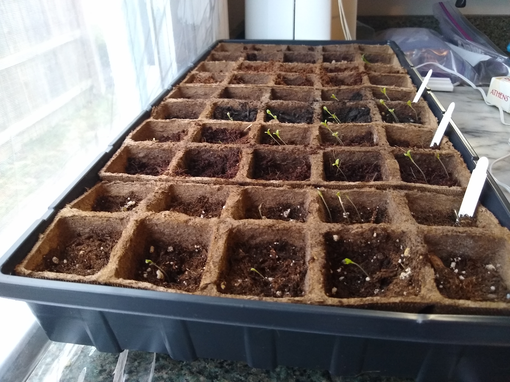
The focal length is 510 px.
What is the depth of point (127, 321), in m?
0.27
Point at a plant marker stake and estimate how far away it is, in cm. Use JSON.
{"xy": [474, 188], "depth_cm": 32.1}
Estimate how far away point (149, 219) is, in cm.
31.5
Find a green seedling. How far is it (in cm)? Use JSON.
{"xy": [414, 163], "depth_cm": 38.0}
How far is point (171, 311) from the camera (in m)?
0.25
